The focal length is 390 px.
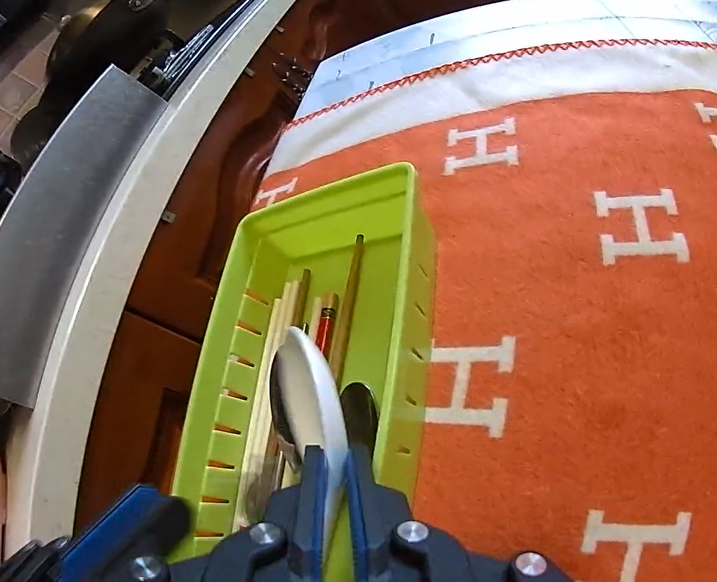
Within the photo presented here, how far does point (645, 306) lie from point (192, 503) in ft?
0.79

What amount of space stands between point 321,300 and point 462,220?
9.2 cm

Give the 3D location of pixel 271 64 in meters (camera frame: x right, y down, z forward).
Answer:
(-0.112, -0.320, 0.464)

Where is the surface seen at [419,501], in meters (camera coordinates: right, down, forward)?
(0.028, 0.089, 0.148)

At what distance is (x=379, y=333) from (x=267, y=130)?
0.37m

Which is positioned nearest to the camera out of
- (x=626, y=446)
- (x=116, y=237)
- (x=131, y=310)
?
(x=626, y=446)

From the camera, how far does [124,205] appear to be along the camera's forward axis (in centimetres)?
27.1

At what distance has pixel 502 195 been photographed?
0.654 ft

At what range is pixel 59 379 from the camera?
0.21 metres

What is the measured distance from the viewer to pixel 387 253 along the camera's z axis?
0.22m

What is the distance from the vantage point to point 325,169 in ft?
0.97

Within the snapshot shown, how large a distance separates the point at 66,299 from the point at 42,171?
0.404 ft

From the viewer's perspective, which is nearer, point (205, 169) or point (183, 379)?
point (183, 379)

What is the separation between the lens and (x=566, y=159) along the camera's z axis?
188mm

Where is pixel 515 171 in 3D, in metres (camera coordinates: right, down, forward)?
(0.089, -0.071, 0.202)

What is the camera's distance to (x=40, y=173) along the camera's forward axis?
249 mm

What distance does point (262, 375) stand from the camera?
0.22 meters

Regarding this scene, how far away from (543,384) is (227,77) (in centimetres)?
42.4

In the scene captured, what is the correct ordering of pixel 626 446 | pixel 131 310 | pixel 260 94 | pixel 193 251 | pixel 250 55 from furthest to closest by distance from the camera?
1. pixel 260 94
2. pixel 250 55
3. pixel 193 251
4. pixel 131 310
5. pixel 626 446

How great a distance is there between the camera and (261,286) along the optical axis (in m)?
0.24

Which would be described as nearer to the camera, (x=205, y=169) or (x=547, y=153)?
(x=547, y=153)

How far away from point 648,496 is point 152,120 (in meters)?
0.50

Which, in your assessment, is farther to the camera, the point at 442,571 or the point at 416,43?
the point at 416,43
